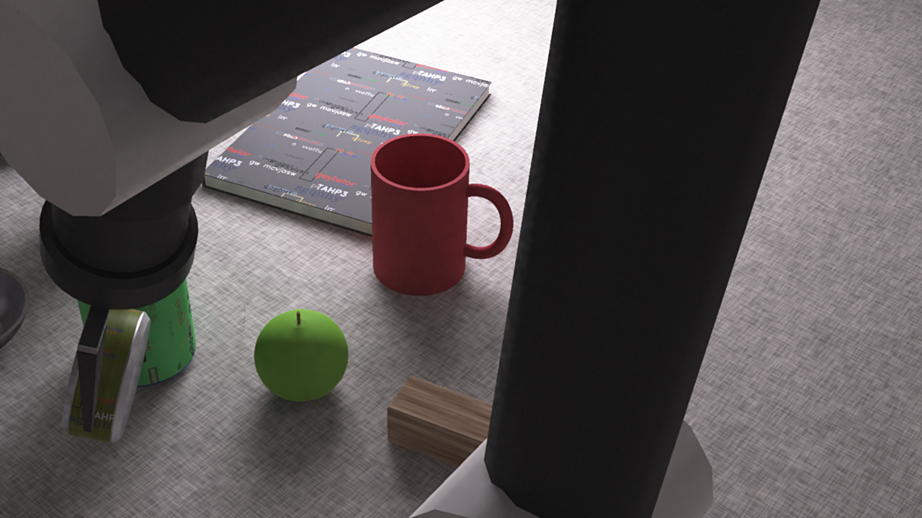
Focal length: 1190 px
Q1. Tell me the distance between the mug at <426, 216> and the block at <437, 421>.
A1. ~16.8 centimetres

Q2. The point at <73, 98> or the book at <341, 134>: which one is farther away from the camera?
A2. the book at <341, 134>

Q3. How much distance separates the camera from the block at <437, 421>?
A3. ~77.7 centimetres

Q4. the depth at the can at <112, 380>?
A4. ~71.1 centimetres

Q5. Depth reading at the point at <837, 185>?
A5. ~105.2 centimetres

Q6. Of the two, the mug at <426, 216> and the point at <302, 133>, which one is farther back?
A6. the point at <302, 133>

